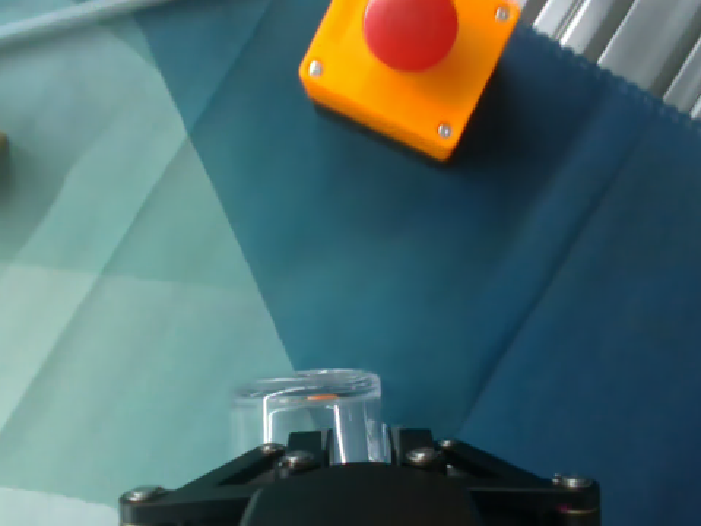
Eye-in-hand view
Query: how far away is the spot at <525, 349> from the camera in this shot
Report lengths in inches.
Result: approximately 13.6 inches
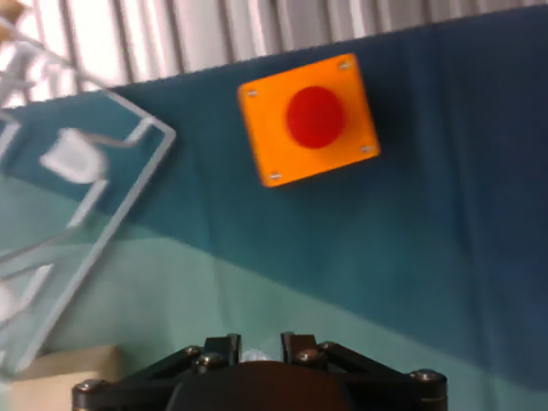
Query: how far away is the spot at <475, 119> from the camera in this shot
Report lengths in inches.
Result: approximately 16.3 inches
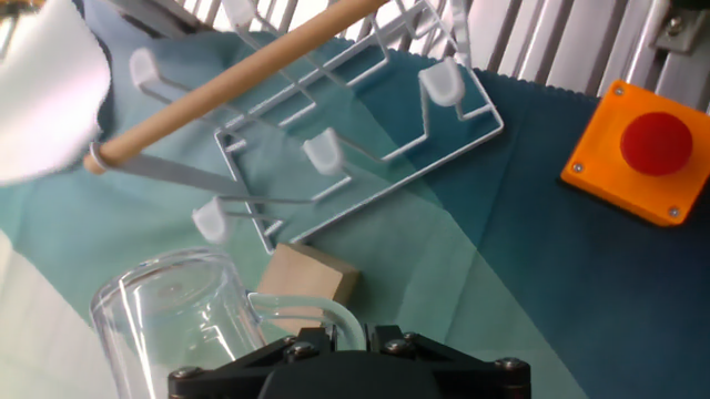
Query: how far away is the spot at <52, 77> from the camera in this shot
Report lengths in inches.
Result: approximately 20.5 inches
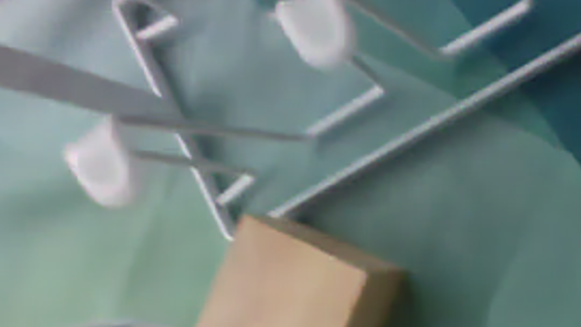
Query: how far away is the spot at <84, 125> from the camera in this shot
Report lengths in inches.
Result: approximately 20.2 inches
